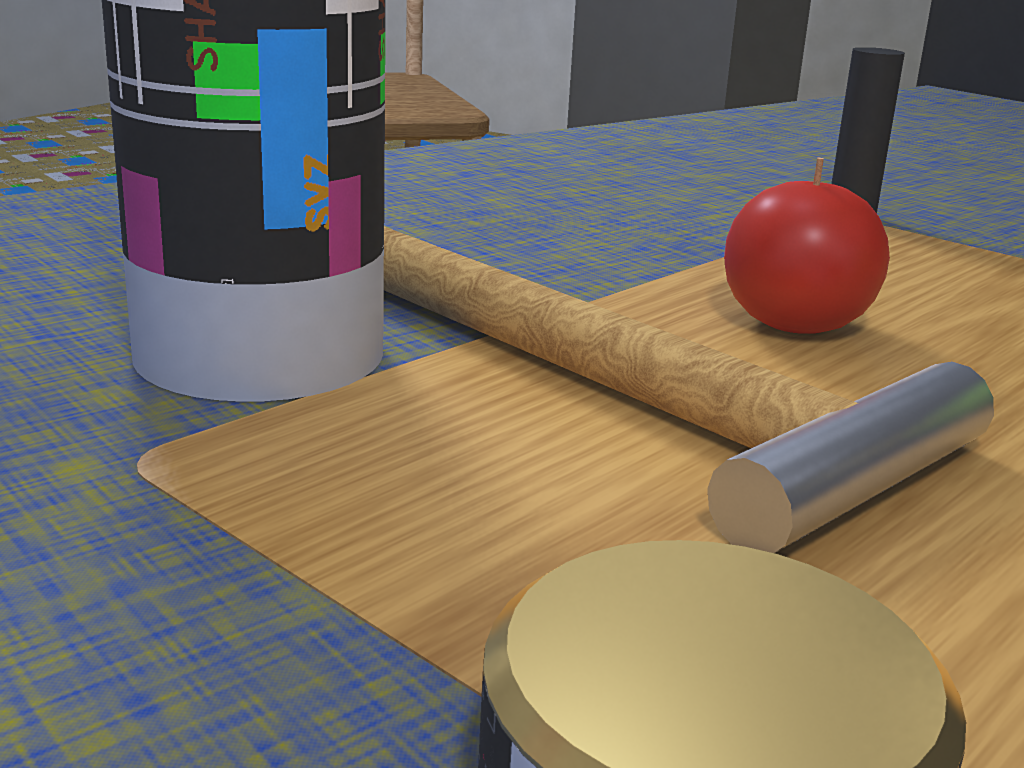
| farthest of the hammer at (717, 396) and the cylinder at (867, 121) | cylinder |
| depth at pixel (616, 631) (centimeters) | 22 |
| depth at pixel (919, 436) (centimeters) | 34 |
